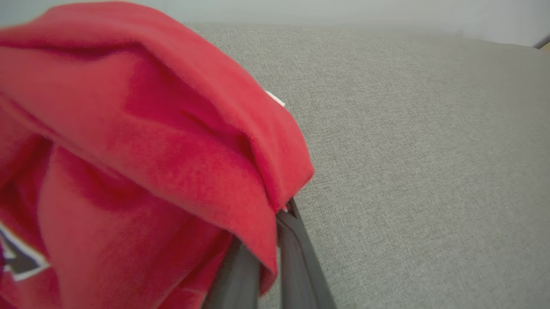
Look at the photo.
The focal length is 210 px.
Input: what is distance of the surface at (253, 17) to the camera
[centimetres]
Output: 32.4 centimetres
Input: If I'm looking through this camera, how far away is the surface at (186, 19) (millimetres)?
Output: 304 millimetres
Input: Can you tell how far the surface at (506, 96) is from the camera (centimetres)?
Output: 25.1 centimetres
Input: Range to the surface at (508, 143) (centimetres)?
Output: 20.9 centimetres
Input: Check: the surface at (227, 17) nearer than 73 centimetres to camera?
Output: Yep
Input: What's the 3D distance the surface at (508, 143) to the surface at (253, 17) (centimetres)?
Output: 36.9 centimetres
